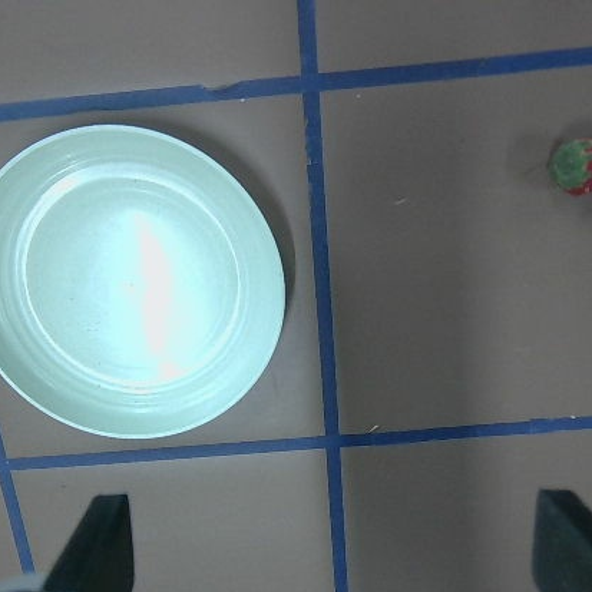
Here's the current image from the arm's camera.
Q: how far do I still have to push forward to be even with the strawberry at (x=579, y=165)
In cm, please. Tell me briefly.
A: The strawberry at (x=579, y=165): 24.6 cm.
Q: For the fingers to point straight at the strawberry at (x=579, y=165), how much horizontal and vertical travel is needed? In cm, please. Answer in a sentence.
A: Adjust 15.0 cm right and 9.1 cm up.
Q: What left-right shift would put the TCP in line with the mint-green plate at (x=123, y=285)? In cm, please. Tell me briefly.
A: Close to 12.0 cm left.
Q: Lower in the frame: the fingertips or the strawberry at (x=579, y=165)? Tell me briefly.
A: The fingertips are lower in the frame.
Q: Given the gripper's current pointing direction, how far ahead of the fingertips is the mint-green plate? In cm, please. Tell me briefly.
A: 27.5 cm.
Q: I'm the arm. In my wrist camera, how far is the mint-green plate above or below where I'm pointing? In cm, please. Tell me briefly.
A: About 1.8 cm up.
